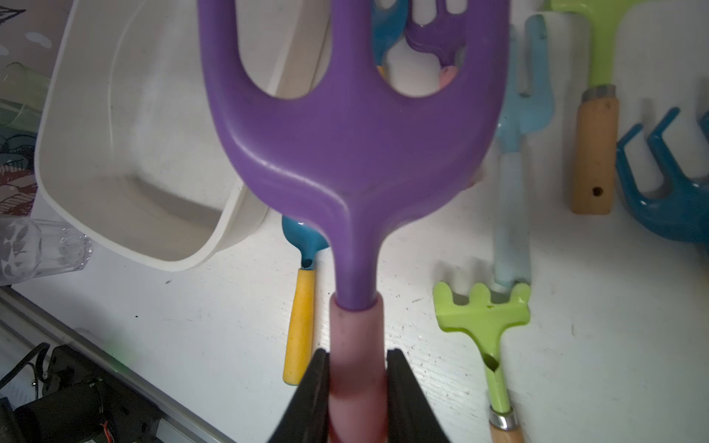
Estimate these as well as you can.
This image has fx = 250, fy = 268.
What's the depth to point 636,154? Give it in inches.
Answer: around 7.6 inches
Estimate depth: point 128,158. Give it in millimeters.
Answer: around 319 millimeters
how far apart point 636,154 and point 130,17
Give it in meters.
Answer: around 0.528 meters
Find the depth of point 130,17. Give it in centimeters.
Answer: around 29.4 centimeters
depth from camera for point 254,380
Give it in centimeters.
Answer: around 26.9 centimeters
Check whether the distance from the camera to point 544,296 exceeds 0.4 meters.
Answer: nope
